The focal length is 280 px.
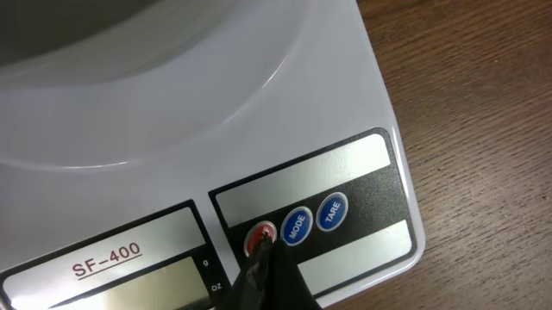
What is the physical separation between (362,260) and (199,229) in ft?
0.212

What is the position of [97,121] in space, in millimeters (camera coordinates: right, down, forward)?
(-56, -11, 88)

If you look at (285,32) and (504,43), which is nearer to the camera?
(285,32)

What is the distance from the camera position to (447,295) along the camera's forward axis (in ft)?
0.436

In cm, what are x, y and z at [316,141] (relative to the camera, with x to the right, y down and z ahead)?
(1.5, -0.5, 10.1)

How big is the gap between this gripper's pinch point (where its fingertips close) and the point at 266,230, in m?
0.010

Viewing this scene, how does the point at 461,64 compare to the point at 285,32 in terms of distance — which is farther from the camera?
the point at 461,64

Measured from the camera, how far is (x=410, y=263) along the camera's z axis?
115mm

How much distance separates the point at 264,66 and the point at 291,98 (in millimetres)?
14

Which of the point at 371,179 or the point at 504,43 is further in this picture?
the point at 504,43

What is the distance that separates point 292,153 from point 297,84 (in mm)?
24

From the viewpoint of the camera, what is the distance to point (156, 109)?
9.0 cm

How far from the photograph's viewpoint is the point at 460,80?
0.130 m

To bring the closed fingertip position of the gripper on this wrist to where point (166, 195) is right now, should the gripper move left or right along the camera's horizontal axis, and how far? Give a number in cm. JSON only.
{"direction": "left", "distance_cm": 3.7}

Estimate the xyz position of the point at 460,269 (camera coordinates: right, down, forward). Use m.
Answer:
(0.088, 0.055, 0.133)

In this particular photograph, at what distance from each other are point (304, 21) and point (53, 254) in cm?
11.6

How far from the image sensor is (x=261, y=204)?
0.101 metres

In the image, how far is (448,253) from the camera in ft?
0.434

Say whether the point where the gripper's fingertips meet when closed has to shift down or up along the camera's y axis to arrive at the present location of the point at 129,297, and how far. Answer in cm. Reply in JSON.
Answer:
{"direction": "down", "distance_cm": 1.7}

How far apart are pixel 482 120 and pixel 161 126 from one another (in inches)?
5.58

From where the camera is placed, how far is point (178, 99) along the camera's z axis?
90 mm

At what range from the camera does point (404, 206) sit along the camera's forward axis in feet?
0.361

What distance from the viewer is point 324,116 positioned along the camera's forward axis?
101 millimetres

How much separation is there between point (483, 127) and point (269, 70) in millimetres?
109

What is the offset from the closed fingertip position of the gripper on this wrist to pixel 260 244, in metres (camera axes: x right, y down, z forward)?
(-0.005, -0.001, 0.008)
